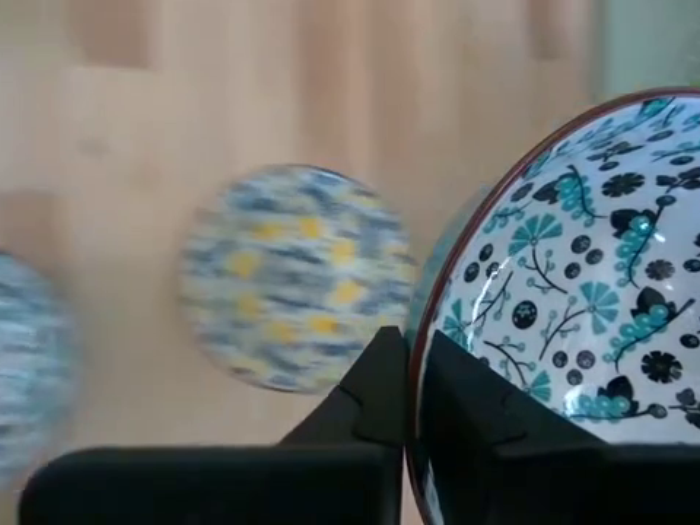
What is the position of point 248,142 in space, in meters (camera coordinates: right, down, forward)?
(-0.064, -0.077, 0.306)

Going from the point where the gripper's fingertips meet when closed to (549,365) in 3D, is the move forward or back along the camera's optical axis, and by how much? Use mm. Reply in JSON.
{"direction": "forward", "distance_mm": 42}

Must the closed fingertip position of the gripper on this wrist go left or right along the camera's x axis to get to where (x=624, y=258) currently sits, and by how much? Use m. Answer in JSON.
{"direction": "right", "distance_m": 0.078}

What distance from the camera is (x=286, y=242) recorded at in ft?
0.969

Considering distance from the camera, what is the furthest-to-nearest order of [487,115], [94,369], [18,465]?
[487,115]
[94,369]
[18,465]

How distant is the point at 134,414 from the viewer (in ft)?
0.919

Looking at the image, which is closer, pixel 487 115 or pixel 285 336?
pixel 285 336

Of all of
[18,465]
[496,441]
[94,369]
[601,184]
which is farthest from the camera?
[94,369]

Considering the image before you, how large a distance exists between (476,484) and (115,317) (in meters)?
0.266

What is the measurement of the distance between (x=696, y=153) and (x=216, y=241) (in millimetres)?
218

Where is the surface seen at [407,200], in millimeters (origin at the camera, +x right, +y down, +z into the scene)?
(40, -43, 330)

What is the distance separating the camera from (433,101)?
340 millimetres

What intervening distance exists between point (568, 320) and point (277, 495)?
0.459 feet

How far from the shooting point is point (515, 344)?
146mm

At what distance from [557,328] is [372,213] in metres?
0.136

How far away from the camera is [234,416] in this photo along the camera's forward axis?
0.294m

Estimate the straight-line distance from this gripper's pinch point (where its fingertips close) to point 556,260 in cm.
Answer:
6.9

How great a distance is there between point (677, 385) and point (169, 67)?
309 mm

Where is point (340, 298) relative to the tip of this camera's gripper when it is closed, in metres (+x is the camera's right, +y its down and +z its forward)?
(-0.020, 0.003, 0.190)

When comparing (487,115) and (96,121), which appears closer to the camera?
(96,121)

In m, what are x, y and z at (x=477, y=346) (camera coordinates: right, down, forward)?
(0.038, 0.025, 0.140)

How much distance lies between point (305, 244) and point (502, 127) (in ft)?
0.578

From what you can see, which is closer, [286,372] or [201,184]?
[286,372]

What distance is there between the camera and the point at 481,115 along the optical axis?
34.8 cm

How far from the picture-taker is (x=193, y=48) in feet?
0.988

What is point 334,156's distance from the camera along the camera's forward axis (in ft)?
1.049

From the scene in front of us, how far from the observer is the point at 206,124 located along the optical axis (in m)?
0.300
